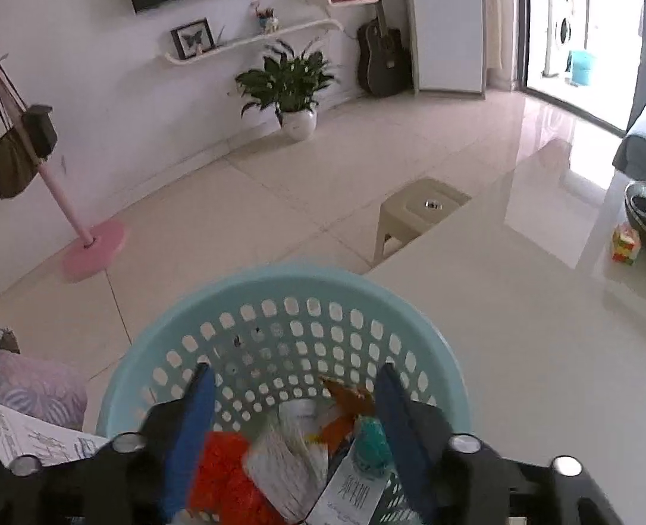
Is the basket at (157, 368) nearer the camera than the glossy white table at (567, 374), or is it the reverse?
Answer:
The basket is the nearer one.
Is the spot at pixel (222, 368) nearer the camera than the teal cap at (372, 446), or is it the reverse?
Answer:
The teal cap at (372, 446) is the nearer one.
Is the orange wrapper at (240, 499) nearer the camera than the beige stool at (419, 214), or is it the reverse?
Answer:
The orange wrapper is the nearer one.
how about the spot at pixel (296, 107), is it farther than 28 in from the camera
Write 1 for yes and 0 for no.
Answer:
1
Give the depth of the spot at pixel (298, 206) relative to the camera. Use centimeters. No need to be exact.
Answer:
145 cm, roughly.
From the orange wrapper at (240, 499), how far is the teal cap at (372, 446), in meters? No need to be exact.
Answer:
About 0.13 m, straight-line.
